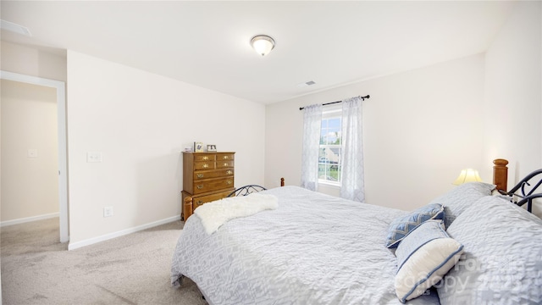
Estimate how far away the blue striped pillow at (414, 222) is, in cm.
119.6
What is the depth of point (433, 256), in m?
0.755
